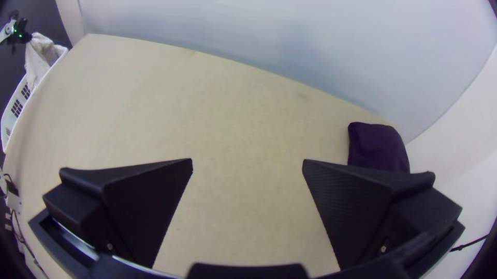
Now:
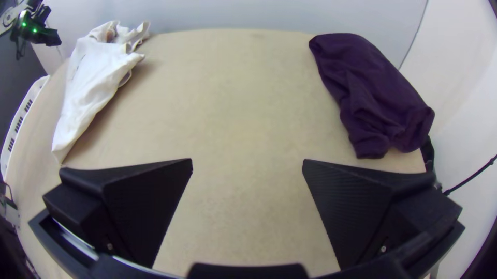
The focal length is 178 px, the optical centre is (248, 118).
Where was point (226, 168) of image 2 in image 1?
[251, 245]
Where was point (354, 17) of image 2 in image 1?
[395, 87]
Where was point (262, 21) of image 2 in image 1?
[307, 65]
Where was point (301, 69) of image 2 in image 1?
[333, 155]
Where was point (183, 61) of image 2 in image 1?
[222, 110]
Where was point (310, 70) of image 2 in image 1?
[341, 157]
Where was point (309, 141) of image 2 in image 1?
[318, 232]
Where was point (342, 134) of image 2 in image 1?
hidden
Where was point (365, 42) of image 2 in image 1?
[397, 144]
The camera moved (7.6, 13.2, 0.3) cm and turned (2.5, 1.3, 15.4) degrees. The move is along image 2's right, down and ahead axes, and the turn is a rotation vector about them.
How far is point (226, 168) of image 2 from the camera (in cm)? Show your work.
Same point in image 1: (251, 245)
Lens distortion: too large to triangulate
Depth by eye ≈ 20.4 cm
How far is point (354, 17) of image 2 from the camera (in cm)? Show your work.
Same point in image 1: (395, 87)
Lens distortion: too large to triangulate
Depth by eye ≈ 43.7 cm
